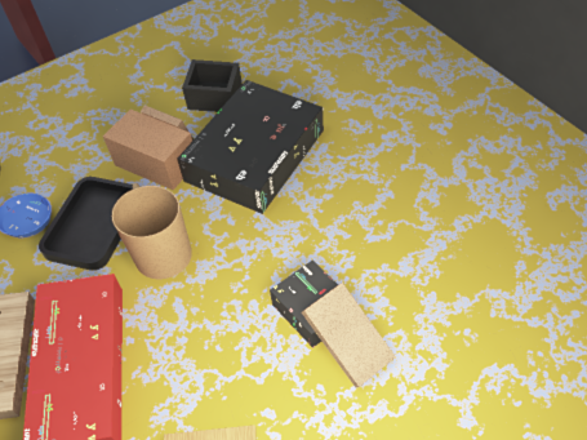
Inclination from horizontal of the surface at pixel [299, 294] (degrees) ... 0°
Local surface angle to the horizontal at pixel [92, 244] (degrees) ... 0°
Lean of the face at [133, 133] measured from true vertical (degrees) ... 90°
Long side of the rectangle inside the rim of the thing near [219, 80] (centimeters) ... 6.6 centimetres
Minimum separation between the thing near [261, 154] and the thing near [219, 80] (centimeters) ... 1.2 centimetres
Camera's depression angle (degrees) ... 52°
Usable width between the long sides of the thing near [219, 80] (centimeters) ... 5.7 centimetres
